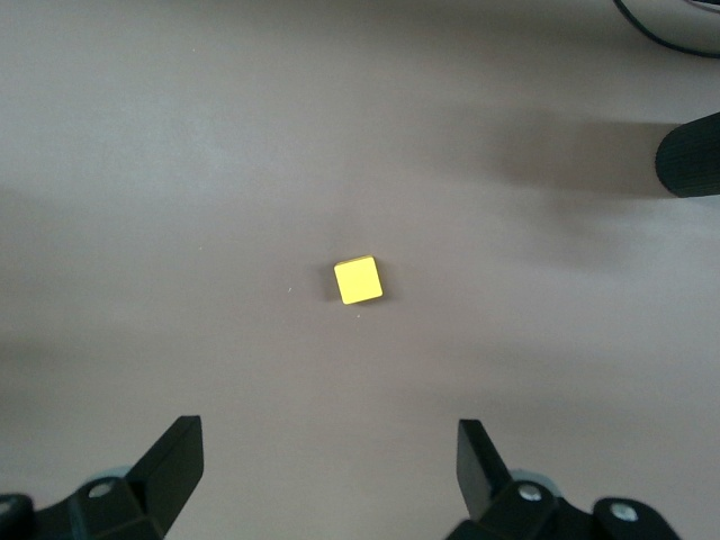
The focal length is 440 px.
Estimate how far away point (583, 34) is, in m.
0.55
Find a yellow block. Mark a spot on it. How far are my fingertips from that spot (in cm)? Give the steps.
Where the fingertips would meet: pixel (334, 430), depth ≈ 16.4 cm
Yellow block: pixel (358, 280), depth ≈ 53.5 cm
Ahead = object depth - fingertip depth = 53.5 - 16.4 = 37.1 cm
Right of the fingertips ≈ 0.5 cm
Down from the fingertips ≈ -4.9 cm
Distance = √(ahead² + right² + down²) = √(37.1² + 0.5² + (-4.9)²) = 37.4 cm
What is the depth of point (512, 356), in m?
0.59
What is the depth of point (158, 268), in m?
0.58
